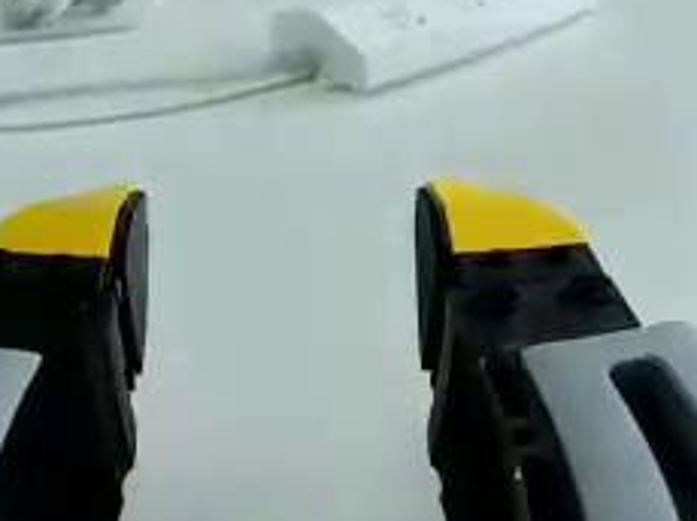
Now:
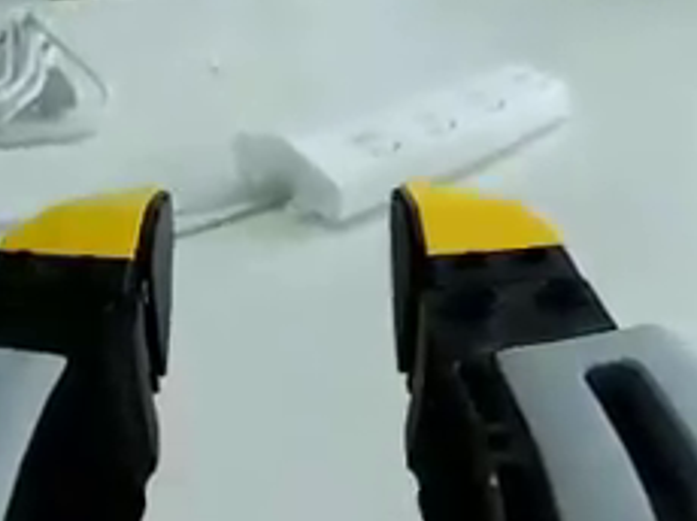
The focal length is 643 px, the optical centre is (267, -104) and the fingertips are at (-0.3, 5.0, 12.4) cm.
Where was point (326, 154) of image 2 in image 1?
[355, 26]
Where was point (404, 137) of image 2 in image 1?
[431, 14]
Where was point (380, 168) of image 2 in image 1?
[406, 40]
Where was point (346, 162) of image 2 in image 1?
[375, 34]
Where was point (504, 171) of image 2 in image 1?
[530, 53]
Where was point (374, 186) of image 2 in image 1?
[400, 55]
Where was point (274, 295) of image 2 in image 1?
[297, 154]
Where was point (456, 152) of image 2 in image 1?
[483, 33]
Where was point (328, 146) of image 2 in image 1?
[358, 19]
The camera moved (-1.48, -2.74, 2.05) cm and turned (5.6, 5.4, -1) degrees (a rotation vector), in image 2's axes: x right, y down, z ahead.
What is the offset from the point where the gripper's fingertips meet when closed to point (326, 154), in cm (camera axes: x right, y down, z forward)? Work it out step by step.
Same point in image 1: (355, 26)
Lens distortion: too large to triangulate
Depth ≈ 28.9 cm
Right of the camera ≈ 2.8 cm
Down from the camera ≈ 12.3 cm
From the fingertips = (right, down, depth) − fingertips = (2.8, 12.3, 28.9) − (-0.3, 5.0, 12.4) = (3.1, 7.3, 16.5) cm
Between the fingers? no
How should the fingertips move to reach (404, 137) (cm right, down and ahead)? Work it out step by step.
Same point in image 1: (431, 14)
Lens distortion: too large to triangulate
Depth ≈ 30.6 cm
Right of the camera ≈ 7.0 cm
Down from the camera ≈ 12.3 cm
From the fingertips = (right, down, depth) − fingertips = (7.0, 12.3, 30.6) − (-0.3, 5.0, 12.4) = (7.3, 7.3, 18.2) cm
Between the fingers? no
